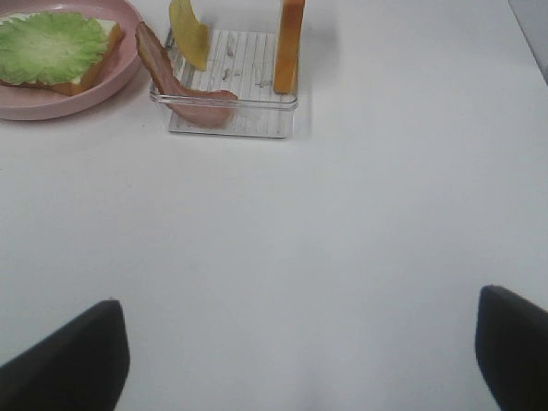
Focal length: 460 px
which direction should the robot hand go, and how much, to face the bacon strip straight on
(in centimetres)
12cm left; 5cm up
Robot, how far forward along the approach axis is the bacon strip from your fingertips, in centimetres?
about 33cm
